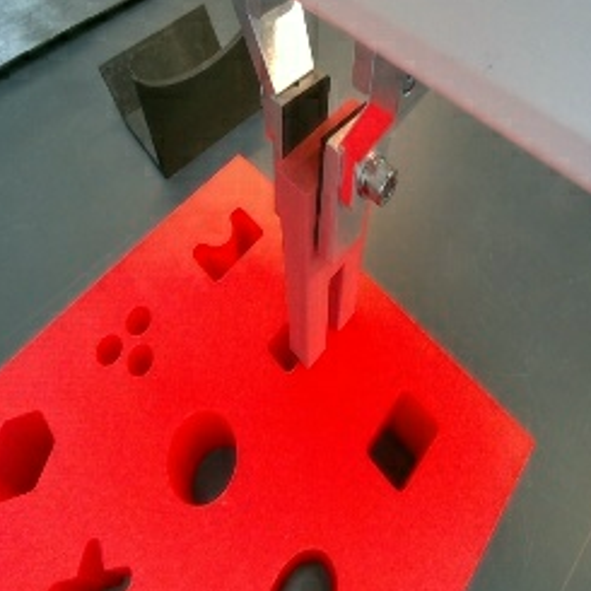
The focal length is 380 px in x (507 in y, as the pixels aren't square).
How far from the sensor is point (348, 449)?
190 mm

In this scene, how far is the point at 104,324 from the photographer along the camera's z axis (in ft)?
0.727

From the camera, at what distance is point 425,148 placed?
35.0cm

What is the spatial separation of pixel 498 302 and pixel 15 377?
12.50 inches

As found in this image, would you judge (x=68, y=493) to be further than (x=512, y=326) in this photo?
No

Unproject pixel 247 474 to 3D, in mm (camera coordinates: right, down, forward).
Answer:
(-24, 66, 186)

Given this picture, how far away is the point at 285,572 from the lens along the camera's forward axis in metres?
0.178

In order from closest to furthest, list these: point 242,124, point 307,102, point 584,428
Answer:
point 307,102
point 584,428
point 242,124

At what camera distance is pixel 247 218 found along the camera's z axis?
257 mm

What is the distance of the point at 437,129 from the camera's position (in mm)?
360

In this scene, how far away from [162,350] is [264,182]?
0.112 m

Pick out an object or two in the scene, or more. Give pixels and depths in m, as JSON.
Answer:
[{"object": "board", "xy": [474, 502], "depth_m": 0.179}]

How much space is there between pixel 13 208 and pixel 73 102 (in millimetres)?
112

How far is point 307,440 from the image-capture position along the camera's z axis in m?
0.192

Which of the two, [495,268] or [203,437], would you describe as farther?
[495,268]

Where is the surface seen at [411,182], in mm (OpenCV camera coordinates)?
(102, -75, 332)

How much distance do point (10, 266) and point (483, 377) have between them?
1.209 ft

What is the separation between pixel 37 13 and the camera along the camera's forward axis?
41.1cm
